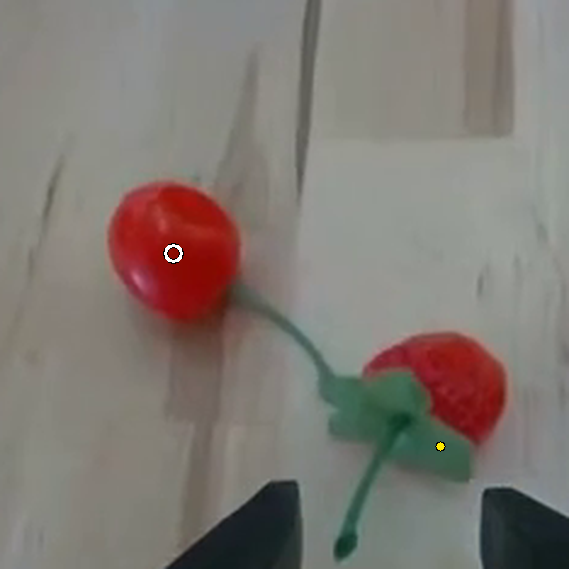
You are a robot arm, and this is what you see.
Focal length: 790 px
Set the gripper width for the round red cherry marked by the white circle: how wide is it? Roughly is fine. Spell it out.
Twenty-seven millimetres
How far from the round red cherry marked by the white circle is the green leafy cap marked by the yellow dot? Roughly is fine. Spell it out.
Fifty-nine millimetres
